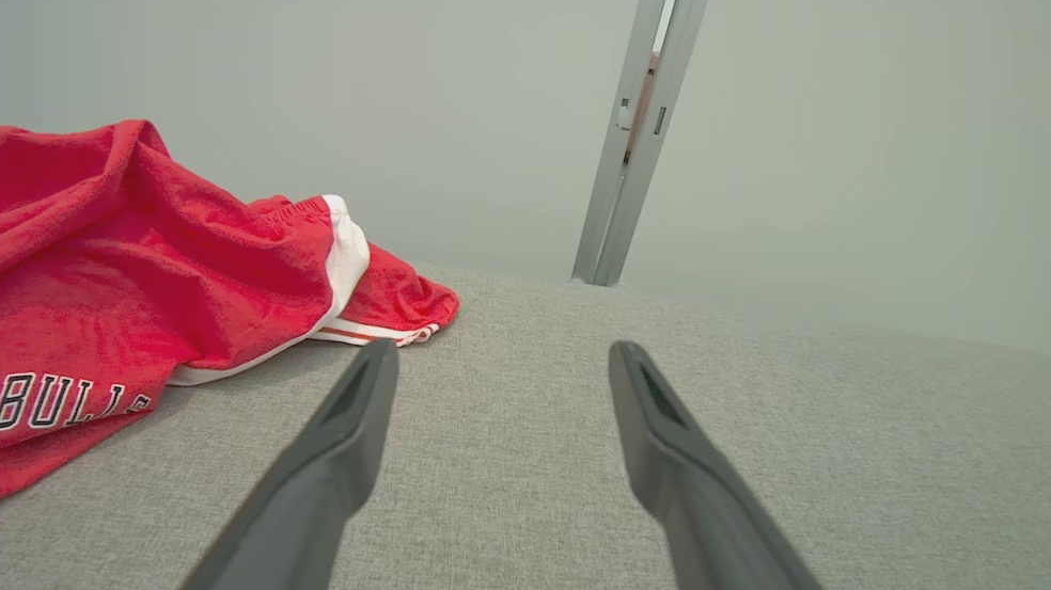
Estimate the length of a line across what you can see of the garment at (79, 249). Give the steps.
True size ≈ 15.1 cm
Endpoints: (36, 134), (142, 415)
Size in pixels = sqrt((142 - 36)^2 + (415 - 134)^2) = 300 px
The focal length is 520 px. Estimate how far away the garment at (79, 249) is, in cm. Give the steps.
Depth = focal length * true size / size in pixels = 520 * 15.1 / 300 = 26.2 cm
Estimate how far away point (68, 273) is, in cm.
24.0
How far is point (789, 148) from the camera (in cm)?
70.8
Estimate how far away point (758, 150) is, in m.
0.71
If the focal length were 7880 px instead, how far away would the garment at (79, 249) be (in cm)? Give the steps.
Depth = focal length * true size / size in pixels = 7880 * 15.1 / 300 = 396.6 cm
